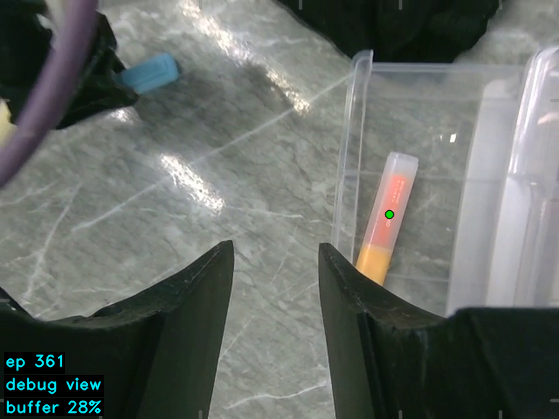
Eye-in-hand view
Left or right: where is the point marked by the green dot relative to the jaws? Right, I think.
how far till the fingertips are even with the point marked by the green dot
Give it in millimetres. About 83 mm.
